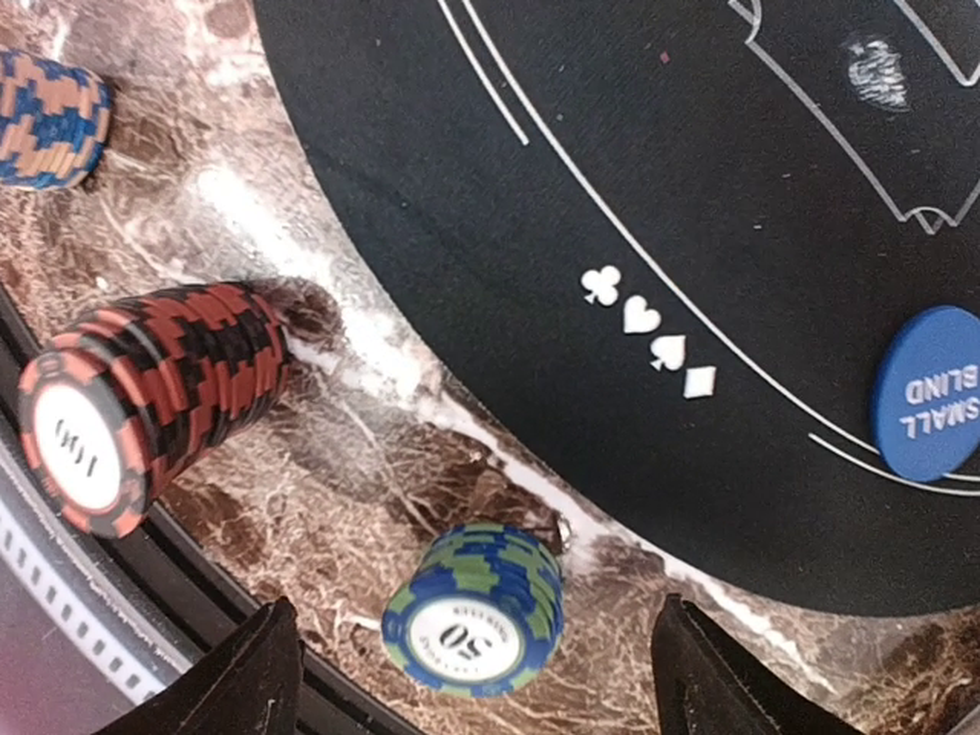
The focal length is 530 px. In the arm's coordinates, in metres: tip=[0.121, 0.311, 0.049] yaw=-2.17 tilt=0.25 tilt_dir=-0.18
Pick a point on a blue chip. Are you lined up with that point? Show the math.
Blue chip: pixel (927, 389)
Spot straight below the gripper: (484, 596)
Offset right in the image: about 0.114 m
Offset up in the image: about 0.042 m
Image right, in the arm's axes = (cos(yaw), sin(yaw)) = (cos(-2.17), sin(-2.17)) = (-0.564, -0.826)
Image up, in the arm's axes = (-sin(yaw), cos(yaw)) = (0.826, -0.564)
Move = offset right * image right + offset up * image up = 0.114 * (-0.564, -0.826) + 0.042 * (0.826, -0.564) = (-0.030, -0.118) m
New position = tip + move = (0.121, 0.311) + (-0.030, -0.118) = (0.091, 0.193) m
Length of the move = sqrt((-0.030)^2 + (-0.118)^2) = 0.122 m
Lined up (within 0.02 m)? 0.122 >= 0.02, so no
